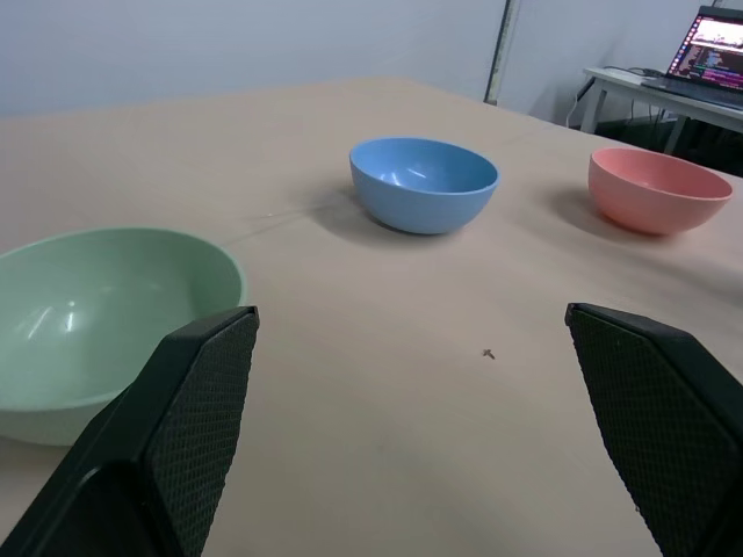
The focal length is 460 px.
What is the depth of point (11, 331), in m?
0.23
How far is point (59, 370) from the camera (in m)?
0.23
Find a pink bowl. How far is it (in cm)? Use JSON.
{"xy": [648, 192], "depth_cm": 39.6}
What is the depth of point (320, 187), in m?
0.46
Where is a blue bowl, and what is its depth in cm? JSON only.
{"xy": [439, 196], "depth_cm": 34.6}
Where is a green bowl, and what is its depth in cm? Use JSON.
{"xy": [91, 298], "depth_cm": 26.0}
